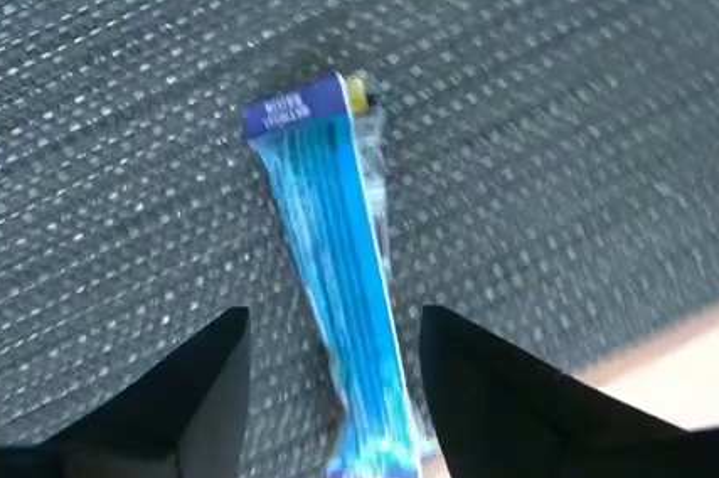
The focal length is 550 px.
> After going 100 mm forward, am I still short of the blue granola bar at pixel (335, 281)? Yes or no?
No
